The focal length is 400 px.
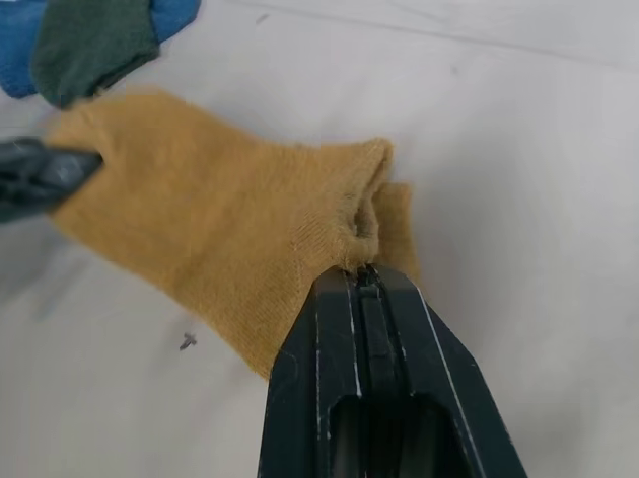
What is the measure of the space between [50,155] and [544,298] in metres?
0.207

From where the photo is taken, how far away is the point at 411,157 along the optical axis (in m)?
0.191

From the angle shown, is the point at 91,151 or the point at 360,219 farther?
the point at 91,151

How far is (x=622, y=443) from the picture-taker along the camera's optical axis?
0.125m

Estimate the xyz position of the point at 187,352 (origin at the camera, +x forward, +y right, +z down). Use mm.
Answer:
(169, -57, 49)

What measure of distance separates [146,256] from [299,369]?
114mm

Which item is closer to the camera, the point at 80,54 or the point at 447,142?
the point at 447,142

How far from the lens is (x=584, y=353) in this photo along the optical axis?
13.9cm

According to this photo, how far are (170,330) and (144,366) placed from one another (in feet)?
0.060

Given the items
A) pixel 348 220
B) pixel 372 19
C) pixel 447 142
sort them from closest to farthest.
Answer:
1. pixel 348 220
2. pixel 447 142
3. pixel 372 19

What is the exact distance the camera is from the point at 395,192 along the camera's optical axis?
0.145 m

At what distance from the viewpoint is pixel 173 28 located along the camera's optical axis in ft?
0.912

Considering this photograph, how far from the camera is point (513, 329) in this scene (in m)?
0.147

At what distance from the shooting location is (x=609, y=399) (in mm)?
131

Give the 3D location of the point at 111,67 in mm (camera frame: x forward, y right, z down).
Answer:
(265, -141, -116)

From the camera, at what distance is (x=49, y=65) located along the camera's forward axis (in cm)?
27.0

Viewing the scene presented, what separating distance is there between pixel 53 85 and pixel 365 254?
0.284m

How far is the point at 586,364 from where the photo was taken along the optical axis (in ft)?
0.450

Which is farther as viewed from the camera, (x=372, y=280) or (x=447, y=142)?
(x=447, y=142)

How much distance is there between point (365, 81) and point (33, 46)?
23.8 cm

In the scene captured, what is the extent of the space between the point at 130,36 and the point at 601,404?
32.7 centimetres

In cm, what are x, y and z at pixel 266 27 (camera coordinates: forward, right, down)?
(26.1, -3.5, -14.0)

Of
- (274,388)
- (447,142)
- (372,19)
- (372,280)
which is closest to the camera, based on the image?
(274,388)
